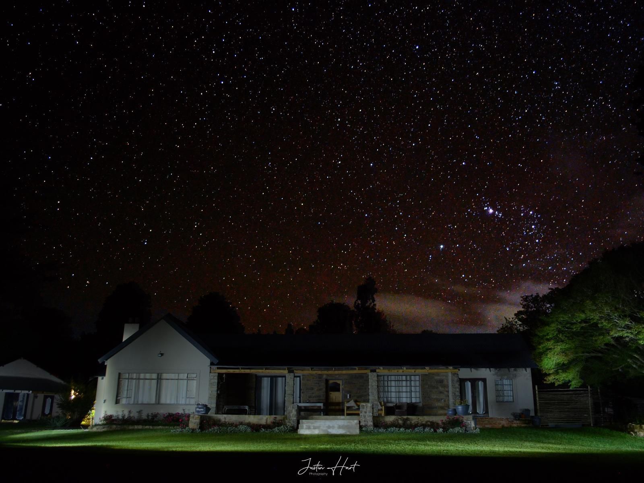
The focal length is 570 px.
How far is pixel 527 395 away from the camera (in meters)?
25.4

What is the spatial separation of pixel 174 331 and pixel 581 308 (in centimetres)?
1699

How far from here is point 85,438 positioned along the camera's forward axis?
19.3 metres

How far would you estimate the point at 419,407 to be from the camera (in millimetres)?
25109

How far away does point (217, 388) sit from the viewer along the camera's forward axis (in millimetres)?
23953

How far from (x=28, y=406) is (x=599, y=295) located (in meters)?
32.2

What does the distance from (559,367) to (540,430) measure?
8.46ft

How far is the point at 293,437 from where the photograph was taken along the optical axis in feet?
57.7

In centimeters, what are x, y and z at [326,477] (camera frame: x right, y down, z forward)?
(7, 393, 943)

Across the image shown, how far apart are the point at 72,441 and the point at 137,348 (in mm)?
7796

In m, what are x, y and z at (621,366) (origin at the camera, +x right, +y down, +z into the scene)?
(11.20, 4.65, 21.11)

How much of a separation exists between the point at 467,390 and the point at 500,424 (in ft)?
7.09

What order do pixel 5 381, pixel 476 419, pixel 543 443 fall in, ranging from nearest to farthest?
1. pixel 543 443
2. pixel 476 419
3. pixel 5 381

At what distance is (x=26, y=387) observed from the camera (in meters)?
33.7

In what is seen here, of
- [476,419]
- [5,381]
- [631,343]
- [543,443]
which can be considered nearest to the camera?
[543,443]

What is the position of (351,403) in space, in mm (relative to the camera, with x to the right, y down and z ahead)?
(1205, 6510, 22703)

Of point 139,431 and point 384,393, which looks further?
point 384,393

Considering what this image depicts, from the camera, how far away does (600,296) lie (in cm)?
2009

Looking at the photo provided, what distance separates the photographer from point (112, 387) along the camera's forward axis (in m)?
25.2

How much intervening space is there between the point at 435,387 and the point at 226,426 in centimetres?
978

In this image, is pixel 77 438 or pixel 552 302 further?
pixel 552 302

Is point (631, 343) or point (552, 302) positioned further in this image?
point (552, 302)

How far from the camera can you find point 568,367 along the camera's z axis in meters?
22.1
